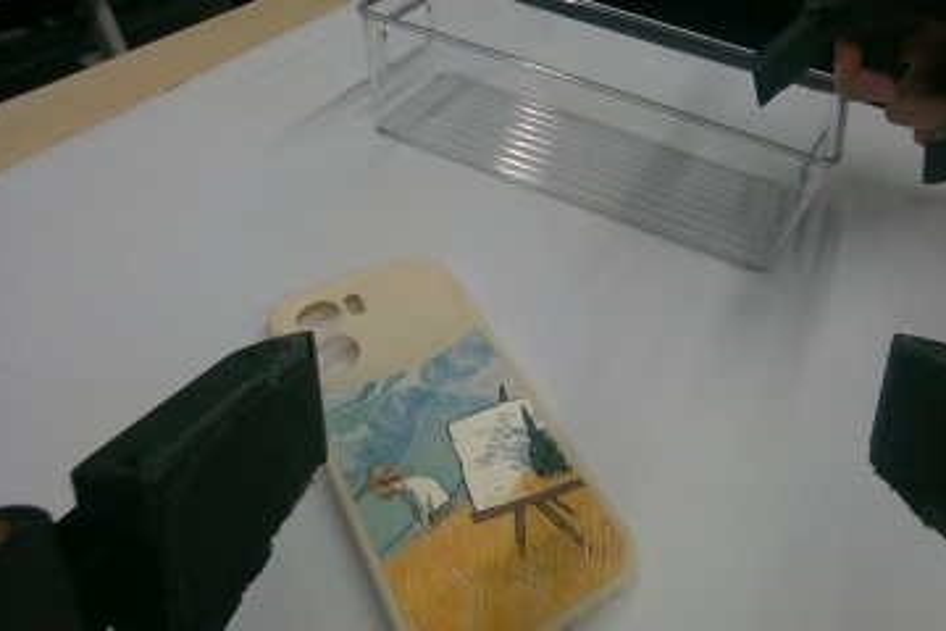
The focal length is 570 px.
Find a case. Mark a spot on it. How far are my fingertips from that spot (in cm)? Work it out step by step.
Where the fingertips would meet: at (595, 353), depth ≈ 11.4 cm
Case: at (450, 461), depth ≈ 20.8 cm
Ahead = object depth − fingertip depth = 20.8 − 11.4 = 9.4 cm
Right of the fingertips ≈ -4.5 cm
Down from the fingertips ≈ 4.5 cm
Total distance = √(ahead² + right² + down²) = √(9.4² + (-4.5)² + 4.5²) = 11.4 cm
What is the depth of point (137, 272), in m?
0.258
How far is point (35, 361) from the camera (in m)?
0.223
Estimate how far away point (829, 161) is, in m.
0.257
